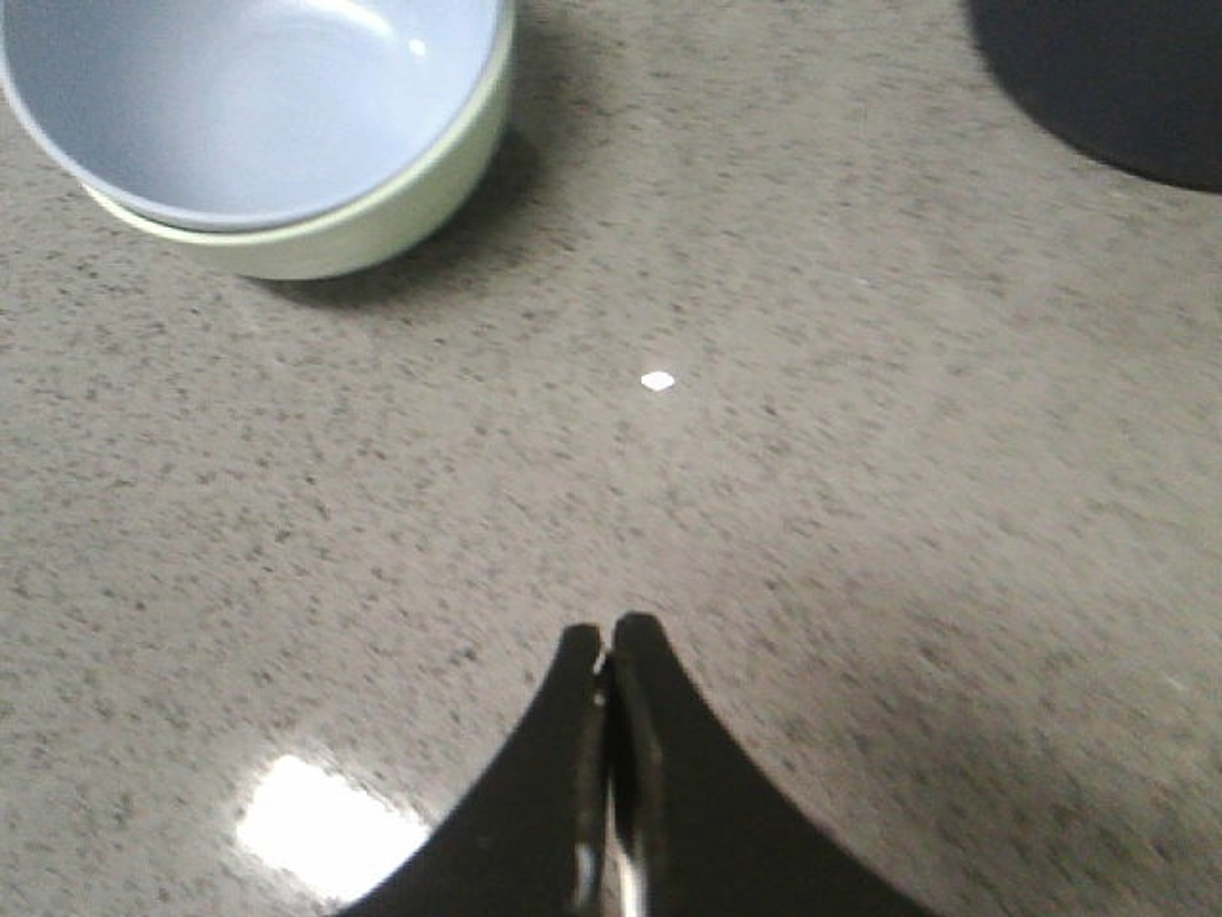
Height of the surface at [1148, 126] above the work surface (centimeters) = 2
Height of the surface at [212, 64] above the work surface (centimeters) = 4
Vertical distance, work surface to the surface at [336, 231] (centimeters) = 5
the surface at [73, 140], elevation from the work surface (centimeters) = 6
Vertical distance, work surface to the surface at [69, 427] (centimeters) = 0
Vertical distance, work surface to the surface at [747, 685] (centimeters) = 0
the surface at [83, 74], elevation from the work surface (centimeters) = 6
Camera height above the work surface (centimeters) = 25
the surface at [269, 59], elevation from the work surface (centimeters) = 3
